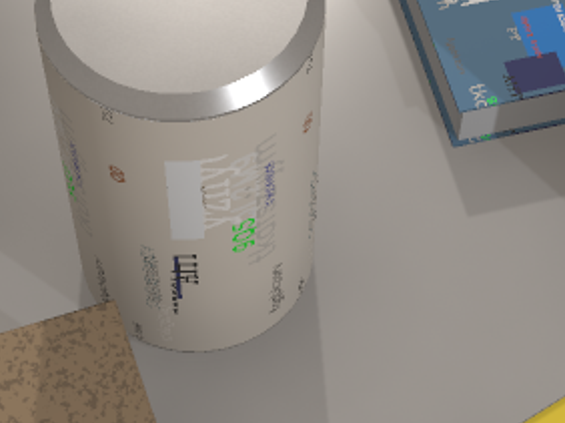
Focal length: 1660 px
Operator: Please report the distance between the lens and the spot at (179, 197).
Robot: 0.386 metres.
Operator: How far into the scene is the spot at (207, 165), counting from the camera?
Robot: 0.375 metres.
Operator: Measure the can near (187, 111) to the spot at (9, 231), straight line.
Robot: 0.138 metres.
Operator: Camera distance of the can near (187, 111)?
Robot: 0.358 metres.
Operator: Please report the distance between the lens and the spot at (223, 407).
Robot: 0.452 metres.
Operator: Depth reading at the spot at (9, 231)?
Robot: 0.480 metres.
